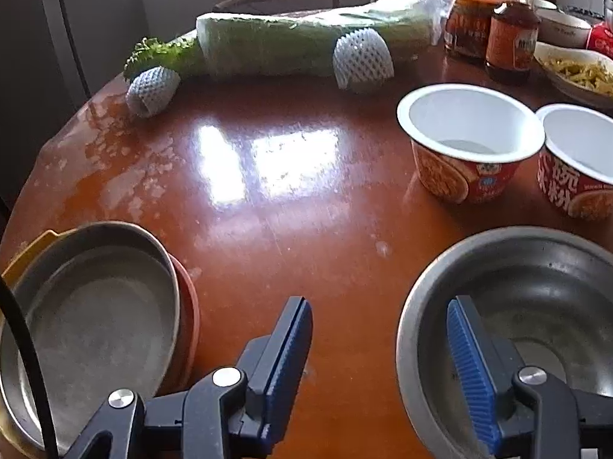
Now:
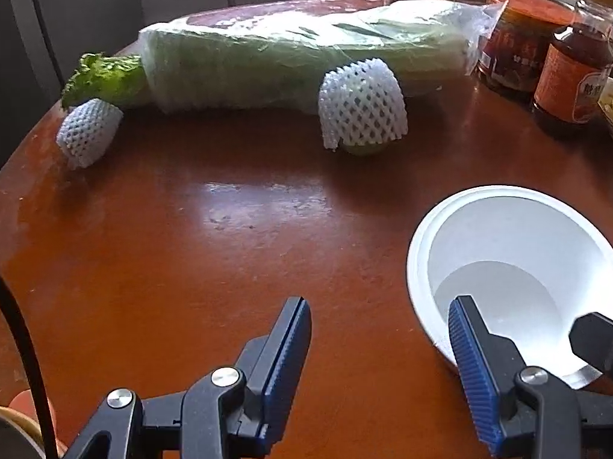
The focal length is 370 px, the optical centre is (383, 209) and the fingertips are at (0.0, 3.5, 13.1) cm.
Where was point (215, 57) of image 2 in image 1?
[257, 35]
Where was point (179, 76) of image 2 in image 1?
[228, 50]
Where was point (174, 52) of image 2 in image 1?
[225, 32]
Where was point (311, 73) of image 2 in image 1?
[326, 46]
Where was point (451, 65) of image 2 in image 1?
[421, 36]
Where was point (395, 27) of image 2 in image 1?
[381, 13]
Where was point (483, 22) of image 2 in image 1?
[443, 7]
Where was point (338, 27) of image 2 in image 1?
[342, 16]
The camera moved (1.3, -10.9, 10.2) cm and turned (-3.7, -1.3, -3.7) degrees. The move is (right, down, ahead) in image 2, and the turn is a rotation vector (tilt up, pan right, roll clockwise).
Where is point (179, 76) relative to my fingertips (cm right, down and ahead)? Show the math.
Same point in image 1: (228, 50)
Lens distortion: too large to triangulate
Estimated depth ~ 25.9 cm
Right of the camera ~ -16.9 cm
Down from the camera ~ -11.1 cm
From the fingertips = (right, down, depth) - fingertips = (-16.9, -11.1, 25.9) - (0.0, 3.5, 13.1) = (-16.9, -14.6, 12.8) cm
Between the fingers? no
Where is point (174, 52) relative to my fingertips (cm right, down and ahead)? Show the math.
Same point in image 1: (225, 32)
Lens distortion: too large to triangulate
Estimated depth ~ 24.5 cm
Right of the camera ~ -16.9 cm
Down from the camera ~ -12.8 cm
From the fingertips = (right, down, depth) - fingertips = (-16.9, -12.8, 24.5) - (0.0, 3.5, 13.1) = (-16.9, -16.3, 11.4) cm
Between the fingers? no
